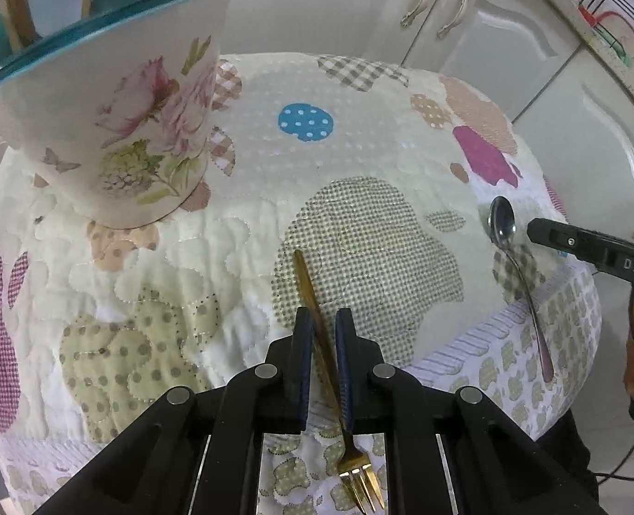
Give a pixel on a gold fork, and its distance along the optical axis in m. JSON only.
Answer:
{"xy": [326, 359], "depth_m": 0.130}

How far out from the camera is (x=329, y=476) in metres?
0.11

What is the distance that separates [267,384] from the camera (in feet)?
0.24

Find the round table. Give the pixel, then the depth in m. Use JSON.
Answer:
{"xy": [252, 170], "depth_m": 0.162}

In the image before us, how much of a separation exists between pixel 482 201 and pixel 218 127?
212 mm

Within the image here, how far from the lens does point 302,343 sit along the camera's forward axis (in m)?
0.09

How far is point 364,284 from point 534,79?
0.69 metres

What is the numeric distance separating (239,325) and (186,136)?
0.09 m

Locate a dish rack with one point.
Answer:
(589, 15)

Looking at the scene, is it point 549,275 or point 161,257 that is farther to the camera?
point 549,275

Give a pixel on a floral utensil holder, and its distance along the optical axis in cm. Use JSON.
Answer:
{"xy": [119, 110], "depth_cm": 6.2}

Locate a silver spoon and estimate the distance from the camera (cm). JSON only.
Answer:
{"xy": [502, 224], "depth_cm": 18.9}

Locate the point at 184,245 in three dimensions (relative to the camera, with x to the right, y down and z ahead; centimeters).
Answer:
(-6.9, -0.6, 13.5)

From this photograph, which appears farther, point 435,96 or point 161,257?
point 435,96

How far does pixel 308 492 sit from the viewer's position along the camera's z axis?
0.337 feet

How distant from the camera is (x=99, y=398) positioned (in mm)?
95

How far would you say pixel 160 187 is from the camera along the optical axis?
4.49 inches

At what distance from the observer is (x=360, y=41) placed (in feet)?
1.02

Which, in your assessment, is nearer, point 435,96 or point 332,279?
point 332,279

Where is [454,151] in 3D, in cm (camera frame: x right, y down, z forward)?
(12.3, -9.5, 22.1)

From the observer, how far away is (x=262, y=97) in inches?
7.40

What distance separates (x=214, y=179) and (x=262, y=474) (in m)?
0.16
